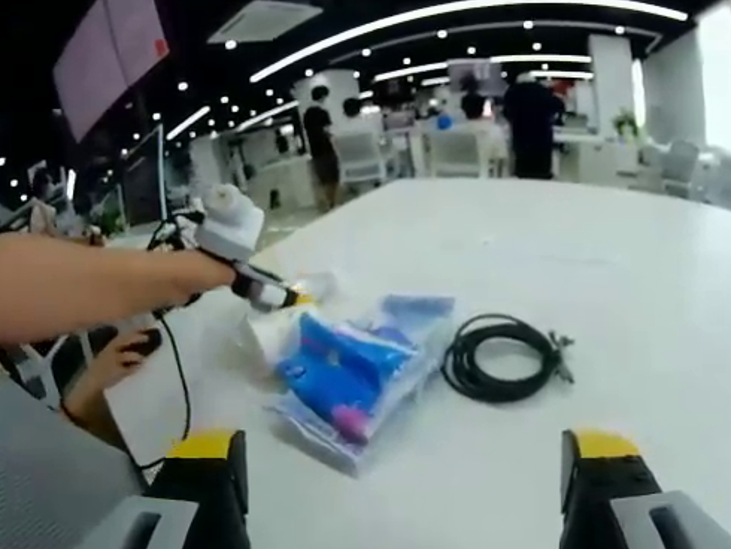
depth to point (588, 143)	7ft.
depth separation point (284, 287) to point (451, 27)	12ft.
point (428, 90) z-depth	17ft.
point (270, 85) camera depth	16ft.
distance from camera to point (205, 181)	17ft.
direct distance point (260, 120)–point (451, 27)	12ft.
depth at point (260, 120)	17ft.
